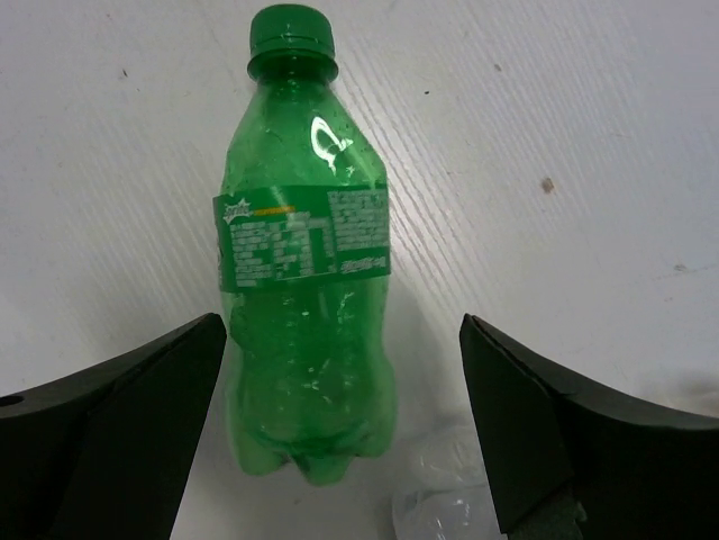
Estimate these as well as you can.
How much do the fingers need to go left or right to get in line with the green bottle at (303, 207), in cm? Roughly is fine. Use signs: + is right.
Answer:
-1
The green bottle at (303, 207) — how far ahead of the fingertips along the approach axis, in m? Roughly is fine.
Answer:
0.02
